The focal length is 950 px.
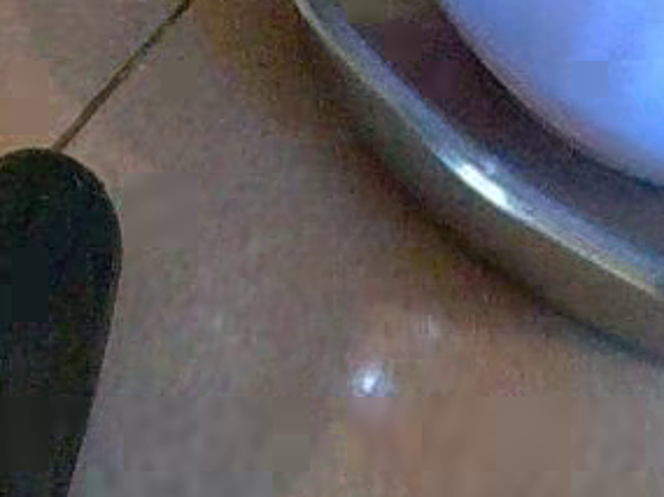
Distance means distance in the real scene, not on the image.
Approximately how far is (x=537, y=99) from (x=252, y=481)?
2.78 inches

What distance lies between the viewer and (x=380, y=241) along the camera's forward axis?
148 millimetres

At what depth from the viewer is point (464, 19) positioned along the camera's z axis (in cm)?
14.6

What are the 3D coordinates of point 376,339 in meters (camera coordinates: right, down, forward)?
(0.006, 0.013, 0.136)

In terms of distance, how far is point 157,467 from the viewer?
0.379 feet

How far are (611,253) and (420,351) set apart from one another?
3.4 cm

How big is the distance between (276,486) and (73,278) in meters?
0.045

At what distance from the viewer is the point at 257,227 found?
0.144m

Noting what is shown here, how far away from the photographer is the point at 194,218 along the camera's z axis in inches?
5.61

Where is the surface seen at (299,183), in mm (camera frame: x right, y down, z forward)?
(-5, -10, 152)

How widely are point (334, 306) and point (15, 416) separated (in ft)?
0.232

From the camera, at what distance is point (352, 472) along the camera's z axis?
12.2cm

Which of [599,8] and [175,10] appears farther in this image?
[175,10]

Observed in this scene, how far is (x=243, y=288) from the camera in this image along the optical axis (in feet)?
0.446

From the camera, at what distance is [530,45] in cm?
13.5

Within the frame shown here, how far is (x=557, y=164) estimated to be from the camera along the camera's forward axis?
0.531ft

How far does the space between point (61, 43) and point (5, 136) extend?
25mm

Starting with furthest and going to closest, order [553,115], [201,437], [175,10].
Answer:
[175,10], [553,115], [201,437]

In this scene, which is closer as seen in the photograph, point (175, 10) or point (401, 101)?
point (401, 101)

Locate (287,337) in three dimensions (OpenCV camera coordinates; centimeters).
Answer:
(-0.6, 1.2, 13.3)

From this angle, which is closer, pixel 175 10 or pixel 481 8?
pixel 481 8

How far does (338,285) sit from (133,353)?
0.106 ft

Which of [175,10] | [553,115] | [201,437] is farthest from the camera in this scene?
[175,10]
